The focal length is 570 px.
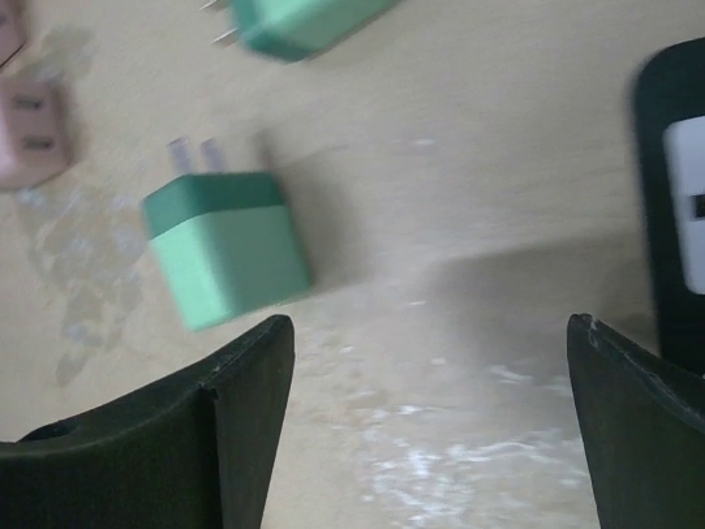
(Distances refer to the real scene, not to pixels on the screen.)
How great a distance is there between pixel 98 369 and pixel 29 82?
5.21 inches

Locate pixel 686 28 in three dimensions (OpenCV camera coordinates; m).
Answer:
(0.082, -0.058, 0.128)

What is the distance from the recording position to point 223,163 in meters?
0.223

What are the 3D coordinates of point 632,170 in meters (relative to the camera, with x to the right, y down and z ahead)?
(0.073, -0.025, 0.139)

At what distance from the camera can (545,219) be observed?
15.4 cm

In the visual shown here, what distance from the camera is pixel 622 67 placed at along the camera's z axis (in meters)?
0.138

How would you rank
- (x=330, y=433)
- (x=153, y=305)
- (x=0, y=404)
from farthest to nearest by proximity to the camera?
1. (x=0, y=404)
2. (x=153, y=305)
3. (x=330, y=433)

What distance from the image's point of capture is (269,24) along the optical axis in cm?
16.8

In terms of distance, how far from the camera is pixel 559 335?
0.512 feet

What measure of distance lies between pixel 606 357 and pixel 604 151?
0.061 meters

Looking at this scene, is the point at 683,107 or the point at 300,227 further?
the point at 300,227

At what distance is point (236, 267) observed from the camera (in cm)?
17.9

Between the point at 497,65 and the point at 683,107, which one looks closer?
the point at 683,107

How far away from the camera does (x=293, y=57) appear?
0.617 feet

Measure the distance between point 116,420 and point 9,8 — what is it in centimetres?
26.8

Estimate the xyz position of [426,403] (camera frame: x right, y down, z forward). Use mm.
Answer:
(25, 46, 185)

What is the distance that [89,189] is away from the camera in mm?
273

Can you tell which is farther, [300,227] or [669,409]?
[300,227]

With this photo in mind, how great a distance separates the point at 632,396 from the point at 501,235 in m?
0.076

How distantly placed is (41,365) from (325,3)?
252 mm

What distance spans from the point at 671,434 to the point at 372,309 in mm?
122

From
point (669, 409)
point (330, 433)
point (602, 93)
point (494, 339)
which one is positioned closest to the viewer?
point (669, 409)

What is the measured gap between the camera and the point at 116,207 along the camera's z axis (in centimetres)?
26.3
